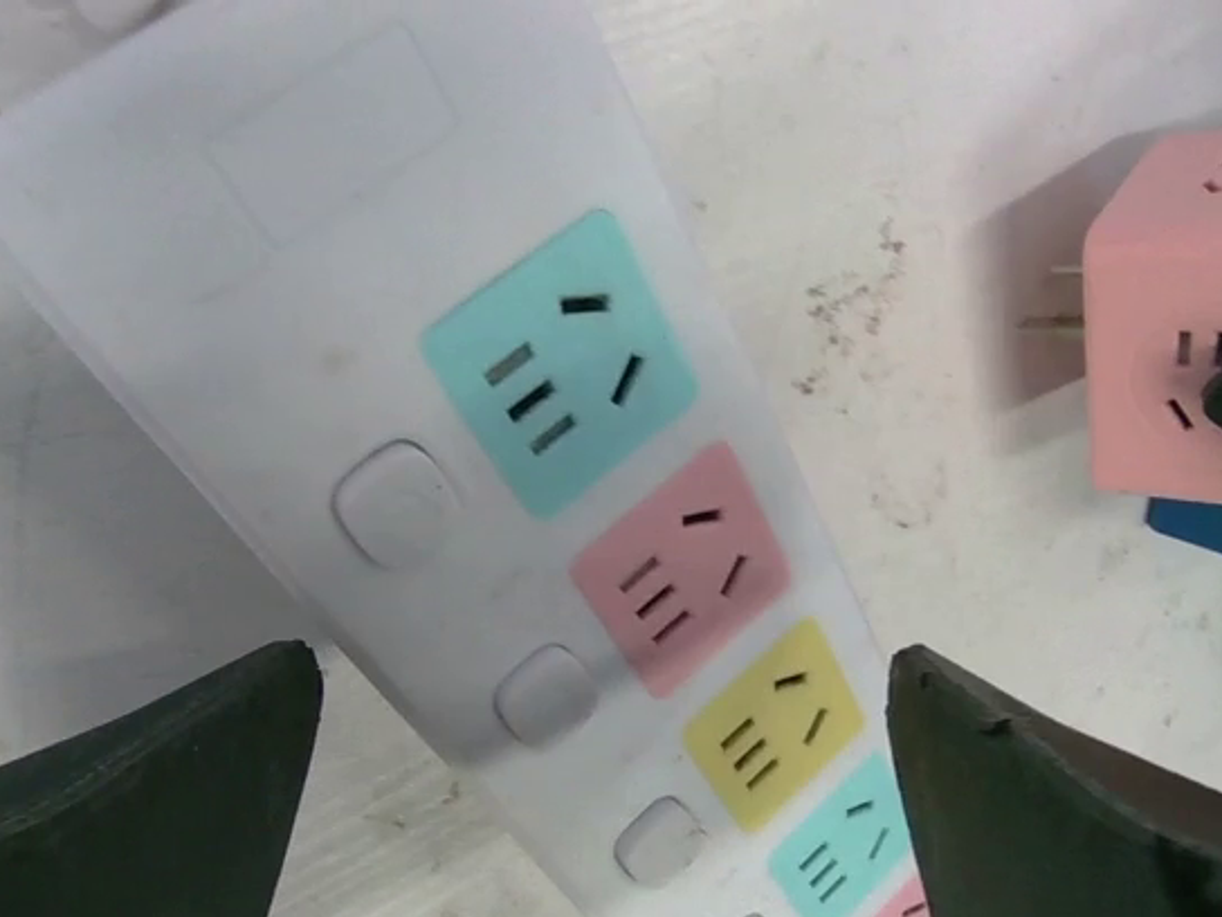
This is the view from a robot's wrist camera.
<question>If a pan meant to centre the white charger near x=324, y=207 went the wrong way, which edge of the view would the white charger drift toward, left or right?</question>
<answer>left</answer>
<question>If the white charger tows the teal outlet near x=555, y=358 behind it, which way is the pair heading in the image, left or right?</question>
<answer>left</answer>
<question>If a level laser beam moves downward across the image from its top, which of the white charger or the teal outlet does it cross first?</question>
<answer>the white charger</answer>
